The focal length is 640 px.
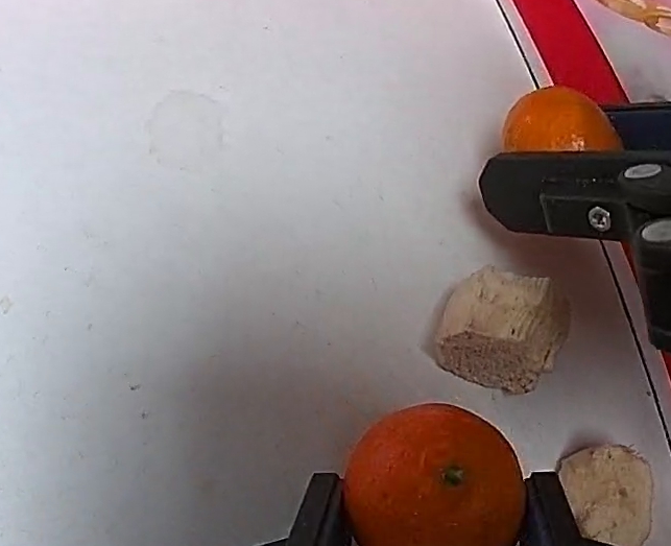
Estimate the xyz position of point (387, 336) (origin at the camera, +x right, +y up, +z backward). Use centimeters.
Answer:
(1.2, -1.4, -14.6)

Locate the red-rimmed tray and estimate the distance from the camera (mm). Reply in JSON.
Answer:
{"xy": [46, 265], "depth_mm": 139}

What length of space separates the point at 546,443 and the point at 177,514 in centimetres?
8.4

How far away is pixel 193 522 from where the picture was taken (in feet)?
0.395

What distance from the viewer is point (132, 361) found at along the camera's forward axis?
13.3cm

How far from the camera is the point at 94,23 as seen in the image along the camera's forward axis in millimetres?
175

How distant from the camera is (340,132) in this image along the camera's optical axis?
0.170m

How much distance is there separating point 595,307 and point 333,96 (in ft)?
0.303

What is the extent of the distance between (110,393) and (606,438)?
116 millimetres

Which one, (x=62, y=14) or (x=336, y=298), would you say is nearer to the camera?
(x=336, y=298)

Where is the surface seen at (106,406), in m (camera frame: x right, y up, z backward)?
(-0.049, -0.027, -0.128)

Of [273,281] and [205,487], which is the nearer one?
[205,487]

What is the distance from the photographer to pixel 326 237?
15.5 centimetres

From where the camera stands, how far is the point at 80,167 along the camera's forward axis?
15.2 cm

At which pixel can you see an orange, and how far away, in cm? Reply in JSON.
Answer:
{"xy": [435, 492], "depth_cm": 9.9}

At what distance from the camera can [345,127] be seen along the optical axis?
0.171 m

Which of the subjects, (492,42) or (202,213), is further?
(492,42)

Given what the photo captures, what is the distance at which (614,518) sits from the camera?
121 mm
